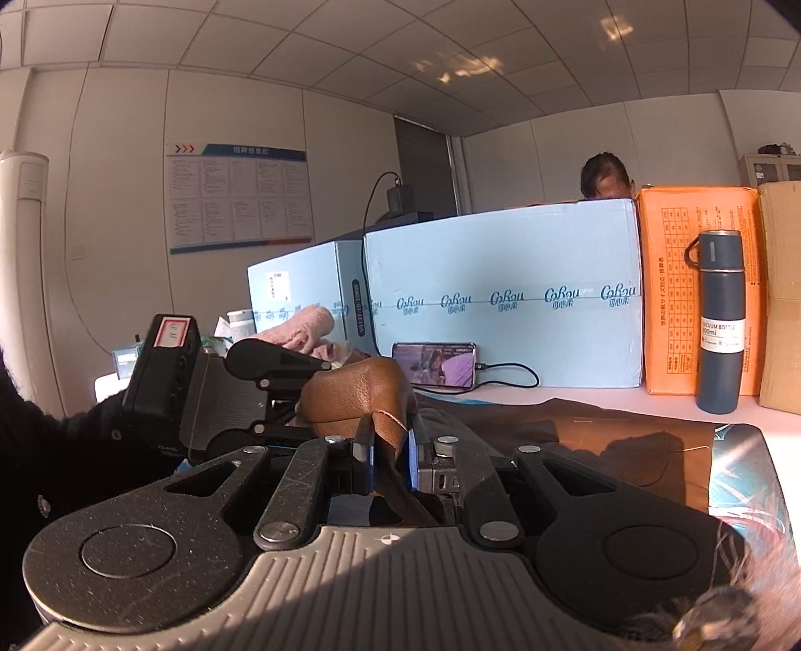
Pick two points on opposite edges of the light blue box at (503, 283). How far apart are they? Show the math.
True size ≈ 23.1 cm
Edge pixels: (498, 211), (510, 362)
Apparent size = sqrt((510 - 498)^2 + (362 - 211)^2) = 151 px
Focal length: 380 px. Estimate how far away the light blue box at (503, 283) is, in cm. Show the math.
Distance = focal length * true size / apparent size = 380 * 23.1 / 151 = 58.1 cm
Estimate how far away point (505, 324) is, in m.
0.55
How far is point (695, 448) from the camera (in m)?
0.24
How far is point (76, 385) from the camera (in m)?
1.63
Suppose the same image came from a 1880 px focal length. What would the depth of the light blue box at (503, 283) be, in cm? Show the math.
Distance = focal length * true size / apparent size = 1880 * 23.1 / 151 = 287.6 cm
